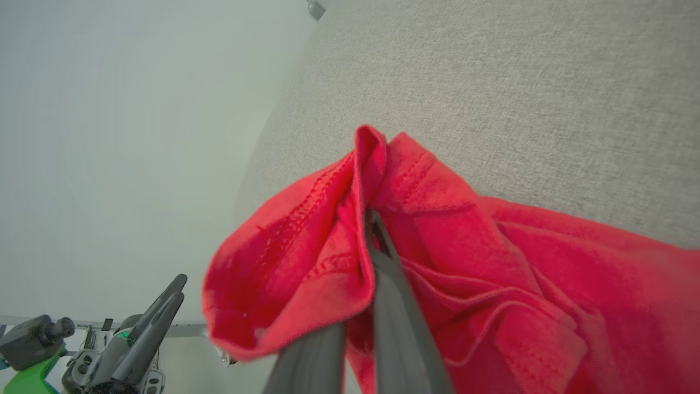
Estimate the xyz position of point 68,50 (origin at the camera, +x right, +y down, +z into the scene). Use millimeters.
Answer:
(-536, -269, 475)

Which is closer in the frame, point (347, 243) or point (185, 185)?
point (347, 243)

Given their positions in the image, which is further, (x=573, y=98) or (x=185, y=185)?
(x=185, y=185)

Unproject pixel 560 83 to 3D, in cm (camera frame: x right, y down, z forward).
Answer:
(13.1, -6.8, 16.5)

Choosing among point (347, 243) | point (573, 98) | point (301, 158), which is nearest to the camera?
point (347, 243)

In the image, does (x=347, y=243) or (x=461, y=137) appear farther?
(x=461, y=137)

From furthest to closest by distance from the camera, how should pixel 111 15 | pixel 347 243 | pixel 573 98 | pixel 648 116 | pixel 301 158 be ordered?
1. pixel 111 15
2. pixel 301 158
3. pixel 573 98
4. pixel 648 116
5. pixel 347 243

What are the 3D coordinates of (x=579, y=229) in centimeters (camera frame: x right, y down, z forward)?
(11.1, 1.8, 12.9)

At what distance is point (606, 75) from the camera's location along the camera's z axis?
0.491 feet

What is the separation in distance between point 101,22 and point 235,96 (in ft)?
0.938

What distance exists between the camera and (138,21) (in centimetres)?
54.1

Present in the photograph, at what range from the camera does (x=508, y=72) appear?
0.191 meters

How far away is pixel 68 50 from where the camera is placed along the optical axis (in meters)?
0.476

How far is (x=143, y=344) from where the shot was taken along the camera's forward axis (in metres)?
0.219

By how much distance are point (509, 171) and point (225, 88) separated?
697 mm

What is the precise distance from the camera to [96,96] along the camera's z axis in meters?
0.525

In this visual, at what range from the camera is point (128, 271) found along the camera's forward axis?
0.631m

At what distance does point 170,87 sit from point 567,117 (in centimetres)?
73.1

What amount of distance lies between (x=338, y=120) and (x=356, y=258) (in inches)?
10.18

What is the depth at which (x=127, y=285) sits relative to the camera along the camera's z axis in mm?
635

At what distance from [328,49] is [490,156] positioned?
315 millimetres

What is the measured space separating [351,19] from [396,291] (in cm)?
41.3

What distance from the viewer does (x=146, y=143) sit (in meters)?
0.597
